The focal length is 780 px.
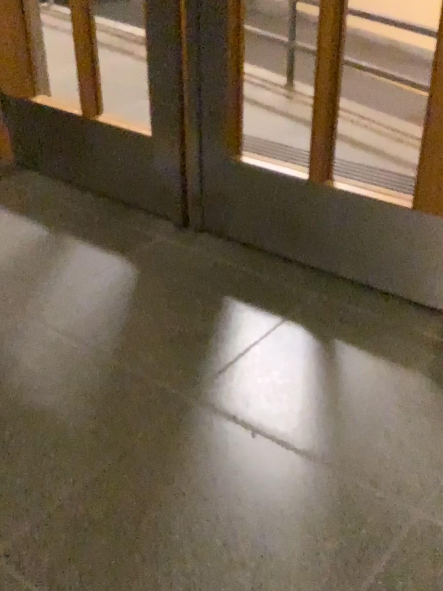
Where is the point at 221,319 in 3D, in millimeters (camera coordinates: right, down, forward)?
(1, 76, 2466)

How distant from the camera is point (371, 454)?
6.39 feet

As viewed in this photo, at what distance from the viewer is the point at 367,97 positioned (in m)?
3.88

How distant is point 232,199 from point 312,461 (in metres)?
1.20

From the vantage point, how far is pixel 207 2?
8.34 feet

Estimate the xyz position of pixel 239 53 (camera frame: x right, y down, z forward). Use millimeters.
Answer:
(61, -795, 2609)

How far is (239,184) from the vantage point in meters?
2.79

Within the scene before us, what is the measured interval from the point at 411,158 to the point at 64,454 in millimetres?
2361

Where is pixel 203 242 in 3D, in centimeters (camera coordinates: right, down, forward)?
(-7, -19, 291)

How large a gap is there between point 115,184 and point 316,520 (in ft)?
5.95

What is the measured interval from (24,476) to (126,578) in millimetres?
415

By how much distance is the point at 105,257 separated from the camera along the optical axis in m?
2.82

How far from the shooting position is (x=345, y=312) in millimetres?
2498

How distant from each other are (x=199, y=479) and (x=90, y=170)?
1723 millimetres

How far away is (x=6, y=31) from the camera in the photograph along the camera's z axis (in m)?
3.21

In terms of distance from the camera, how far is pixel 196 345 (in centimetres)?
235

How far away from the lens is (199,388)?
2177mm

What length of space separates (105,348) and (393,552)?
1.06m
